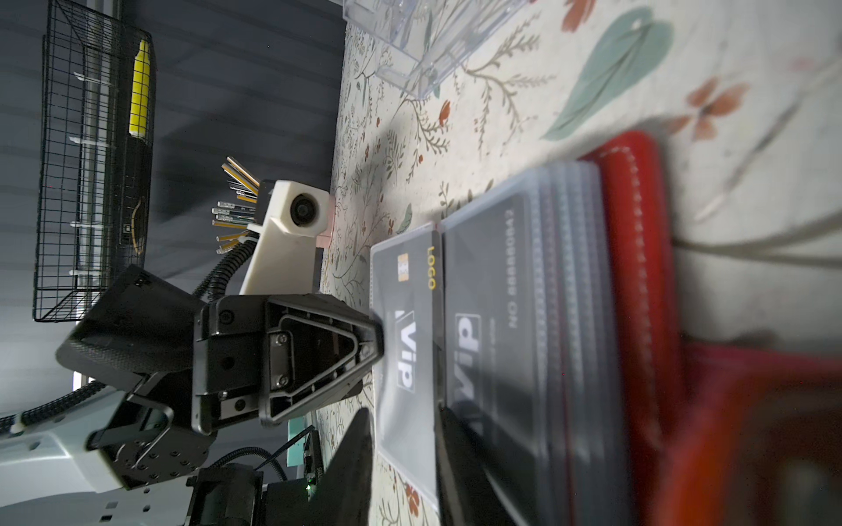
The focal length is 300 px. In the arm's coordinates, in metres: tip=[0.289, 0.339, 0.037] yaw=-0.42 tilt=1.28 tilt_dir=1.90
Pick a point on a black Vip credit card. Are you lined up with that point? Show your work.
Black Vip credit card: pixel (404, 346)
Going straight down, the gripper lands at: (432, 425)
Gap right in the picture: about -0.017 m
Gap up in the picture: about 0.023 m
Picture right, in the arm's axes = (cos(yaw), sin(yaw)) = (cos(-0.42), sin(-0.42)) = (0.913, -0.408)
Picture up, in the arm's axes = (-sin(yaw), cos(yaw)) = (0.408, 0.913)
Move = gap right * picture right + gap up * picture up = -0.017 * (0.913, -0.408) + 0.023 * (0.408, 0.913) = (-0.006, 0.028) m
New position = tip + move = (0.289, 0.339) + (-0.006, 0.028) = (0.283, 0.367) m
Length of the move = sqrt((-0.006)^2 + 0.028^2) = 0.029 m
Lined up (within 0.02 m)? 0.029 >= 0.02, so no
